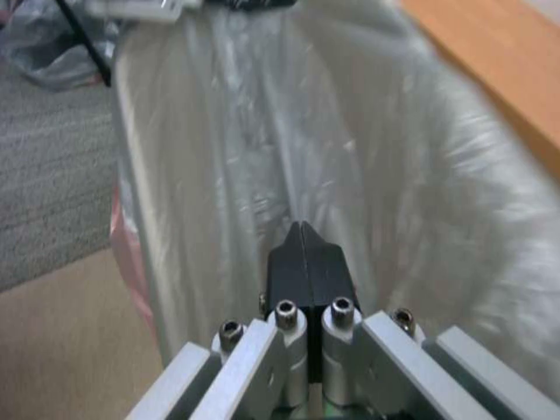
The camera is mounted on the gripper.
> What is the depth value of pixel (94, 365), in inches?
~17.2 inches
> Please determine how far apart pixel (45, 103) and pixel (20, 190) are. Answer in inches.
~8.3 inches
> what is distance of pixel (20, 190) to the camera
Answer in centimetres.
~54.7 centimetres
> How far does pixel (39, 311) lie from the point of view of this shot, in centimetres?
~45.0 centimetres
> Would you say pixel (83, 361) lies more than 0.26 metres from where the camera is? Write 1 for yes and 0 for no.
1
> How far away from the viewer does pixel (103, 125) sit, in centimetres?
~68.4 centimetres
